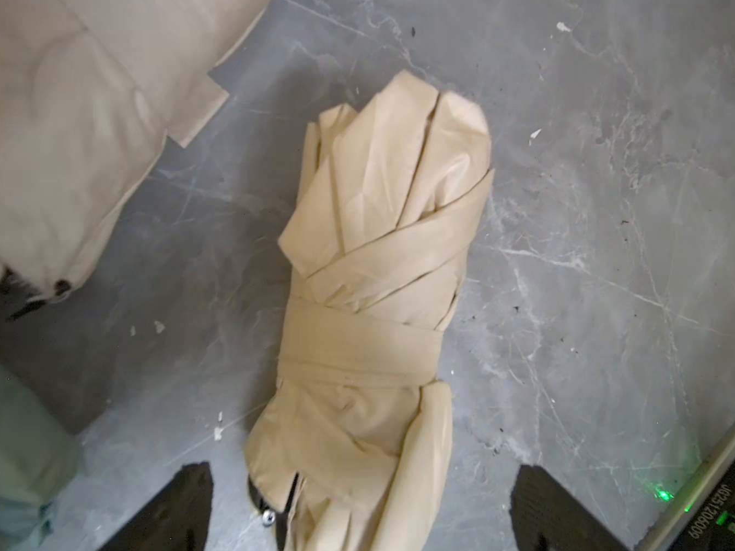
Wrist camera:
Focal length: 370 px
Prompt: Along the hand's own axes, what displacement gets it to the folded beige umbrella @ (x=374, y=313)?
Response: Right by 0.6 centimetres, up by 2.3 centimetres and forward by 4.2 centimetres

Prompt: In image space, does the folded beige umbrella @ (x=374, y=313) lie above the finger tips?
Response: Yes

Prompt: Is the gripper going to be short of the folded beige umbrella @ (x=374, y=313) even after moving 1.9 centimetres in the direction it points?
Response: Yes

